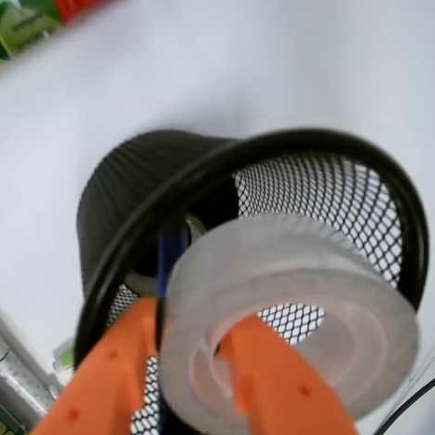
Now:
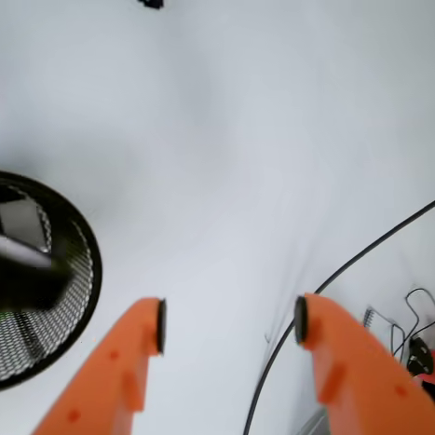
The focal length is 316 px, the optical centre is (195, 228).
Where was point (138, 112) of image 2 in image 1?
[379, 68]
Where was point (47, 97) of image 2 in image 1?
[287, 30]
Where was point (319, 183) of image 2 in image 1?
out of view
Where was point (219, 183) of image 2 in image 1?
[434, 181]
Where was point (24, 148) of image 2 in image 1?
[242, 100]
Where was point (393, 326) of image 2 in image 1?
out of view
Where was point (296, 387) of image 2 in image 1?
[414, 432]
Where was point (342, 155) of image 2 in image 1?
out of view
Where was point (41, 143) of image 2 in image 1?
[261, 96]
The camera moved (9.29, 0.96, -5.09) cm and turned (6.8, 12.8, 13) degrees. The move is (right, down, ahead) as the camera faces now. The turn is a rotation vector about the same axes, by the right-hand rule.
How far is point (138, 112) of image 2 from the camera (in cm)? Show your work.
Same point in image 1: (379, 68)
Lens distortion: small
Corrected for the turn = (379, 68) rotated by (-6.8, -12.8, -13) degrees = (258, 99)
Shift in x = 258 - 138 = 120 px
Pixels from centre = 258 - 195 = 63 px
Depth = (focal length · move right - pixels from centre · move ahead) / shift = (316 · 9.29 - 63 · (-5.09)) / 120 = (2935.64 - (-320.67)) / 120 = 3256.31 / 120 = 27.1 cm
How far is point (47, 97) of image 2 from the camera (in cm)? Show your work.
Same point in image 1: (287, 30)
Lens distortion: small
Corrected for the turn = (287, 30) rotated by (-6.8, -12.8, -13) degrees = (173, 76)
Shift in x = 173 - 47 = 126 px
Pixels from centre = 173 - 195 = -22 px
Depth = (focal length · move right - pixels from centre · move ahead) / shift = (316 · 9.29 - (-22) · (-5.09)) / 126 = (2935.64 - 111.98) / 126 = 2823.66 / 126 = 22.4 cm
